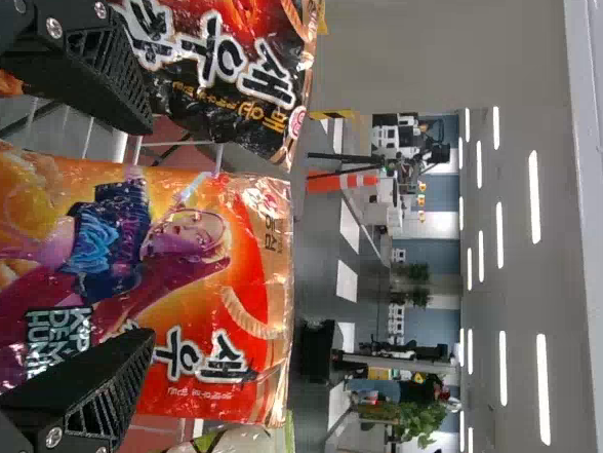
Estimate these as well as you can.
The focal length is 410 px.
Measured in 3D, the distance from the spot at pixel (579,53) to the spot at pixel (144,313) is 319 millimetres.
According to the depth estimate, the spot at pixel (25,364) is 207 millimetres from the camera.
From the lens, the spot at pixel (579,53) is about 258 millimetres away.
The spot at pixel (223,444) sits 249 millimetres from the camera.
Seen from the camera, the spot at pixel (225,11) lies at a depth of 266 millimetres.
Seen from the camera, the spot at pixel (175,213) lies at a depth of 245 millimetres.
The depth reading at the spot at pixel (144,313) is 235 millimetres.
